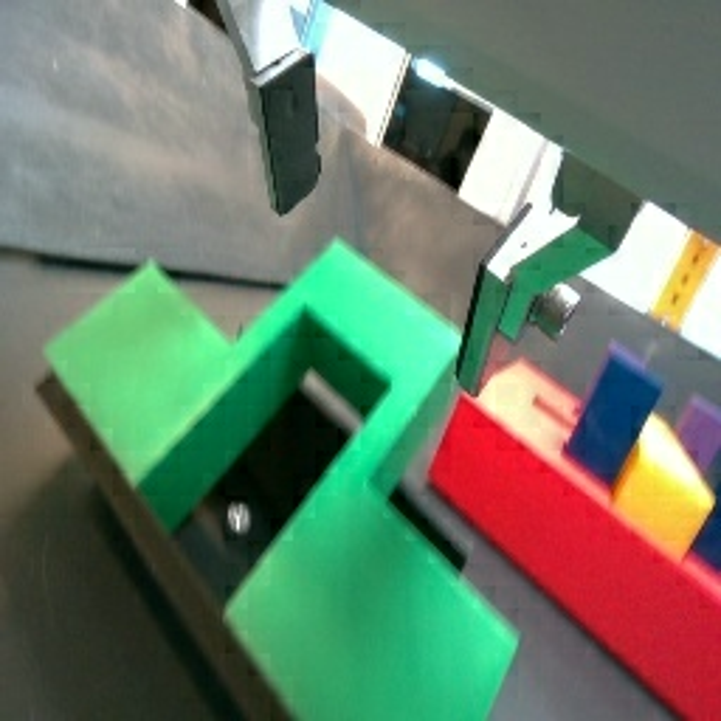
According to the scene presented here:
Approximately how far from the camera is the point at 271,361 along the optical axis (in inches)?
6.23

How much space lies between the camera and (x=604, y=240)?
8.4 centimetres

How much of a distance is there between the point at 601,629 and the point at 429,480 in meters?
0.112

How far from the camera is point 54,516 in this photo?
146mm

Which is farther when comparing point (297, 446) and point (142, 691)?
point (297, 446)

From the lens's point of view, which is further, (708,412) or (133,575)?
(708,412)

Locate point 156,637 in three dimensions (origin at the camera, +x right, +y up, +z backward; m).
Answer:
(-0.060, -0.063, -0.132)

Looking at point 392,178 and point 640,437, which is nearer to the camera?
point 640,437

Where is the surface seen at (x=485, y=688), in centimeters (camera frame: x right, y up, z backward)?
(3.1, -5.8, -10.2)

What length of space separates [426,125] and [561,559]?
2072 mm

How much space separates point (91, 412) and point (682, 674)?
28.7cm

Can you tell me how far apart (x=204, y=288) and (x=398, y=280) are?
0.324m

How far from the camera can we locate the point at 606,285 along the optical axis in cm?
58.6

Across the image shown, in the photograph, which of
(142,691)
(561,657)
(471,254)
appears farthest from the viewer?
(471,254)

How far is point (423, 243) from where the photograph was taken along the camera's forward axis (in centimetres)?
60.6

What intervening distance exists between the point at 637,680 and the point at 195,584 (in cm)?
24.9

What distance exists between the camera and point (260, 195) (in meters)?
0.449

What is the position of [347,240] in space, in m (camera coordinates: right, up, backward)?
(-0.007, 0.120, -0.593)

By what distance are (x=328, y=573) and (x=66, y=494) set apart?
4.05 inches

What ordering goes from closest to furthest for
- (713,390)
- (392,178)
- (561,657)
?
(561,657) < (713,390) < (392,178)

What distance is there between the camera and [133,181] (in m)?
0.323

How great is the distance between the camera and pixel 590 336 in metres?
0.513

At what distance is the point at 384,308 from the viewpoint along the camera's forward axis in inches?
6.32
